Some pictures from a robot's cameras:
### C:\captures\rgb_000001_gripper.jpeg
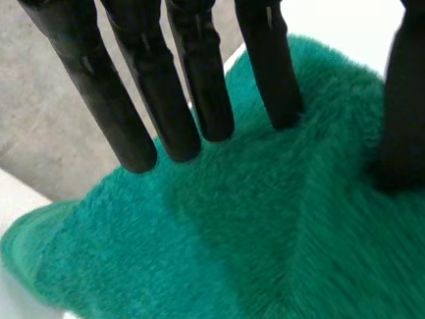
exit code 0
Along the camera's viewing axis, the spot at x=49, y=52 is 20 inches out.
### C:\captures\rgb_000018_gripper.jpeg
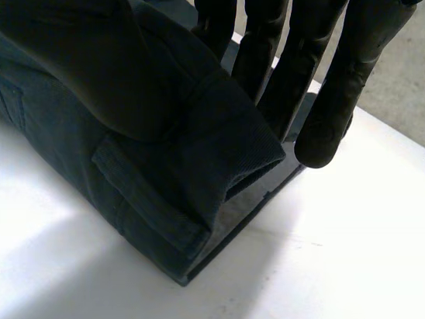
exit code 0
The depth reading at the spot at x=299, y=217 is 8 inches.
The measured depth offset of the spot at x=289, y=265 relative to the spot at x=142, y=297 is 2 inches.
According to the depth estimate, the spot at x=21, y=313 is 4 inches from the camera.
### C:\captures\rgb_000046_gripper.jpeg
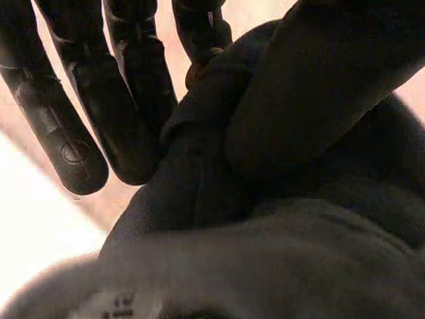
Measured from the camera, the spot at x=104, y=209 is 26 inches away.
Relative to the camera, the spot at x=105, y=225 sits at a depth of 26 inches.
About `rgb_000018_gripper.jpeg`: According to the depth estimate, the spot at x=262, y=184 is 9 inches from the camera.
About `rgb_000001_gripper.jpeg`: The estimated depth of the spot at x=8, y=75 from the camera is 20 inches.
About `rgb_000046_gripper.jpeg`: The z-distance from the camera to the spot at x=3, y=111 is 27 inches.
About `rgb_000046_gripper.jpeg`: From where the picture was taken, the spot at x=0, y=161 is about 25 inches away.
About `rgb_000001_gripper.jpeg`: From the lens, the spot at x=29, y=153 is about 21 inches away.
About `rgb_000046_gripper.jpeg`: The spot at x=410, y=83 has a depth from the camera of 24 inches.
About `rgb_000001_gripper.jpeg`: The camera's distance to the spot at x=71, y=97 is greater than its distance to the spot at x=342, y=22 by 8 inches.
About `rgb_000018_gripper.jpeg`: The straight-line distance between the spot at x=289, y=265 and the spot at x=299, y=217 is 2 inches.
